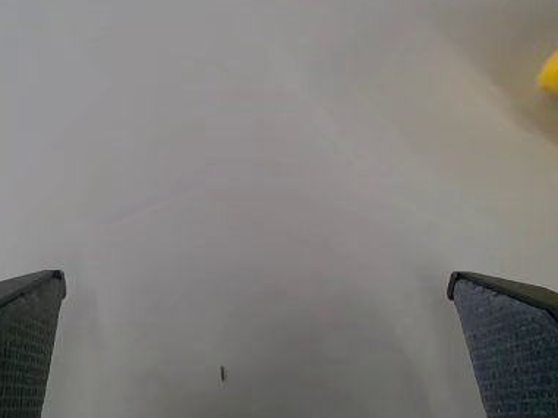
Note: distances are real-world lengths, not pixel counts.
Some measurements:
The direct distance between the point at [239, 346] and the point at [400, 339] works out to 3.3 centimetres.
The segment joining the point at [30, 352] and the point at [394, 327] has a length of 7.4 centimetres.
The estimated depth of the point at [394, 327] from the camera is 12.3 centimetres.
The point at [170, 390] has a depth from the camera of 11.0 centimetres.
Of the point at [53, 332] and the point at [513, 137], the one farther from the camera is the point at [513, 137].
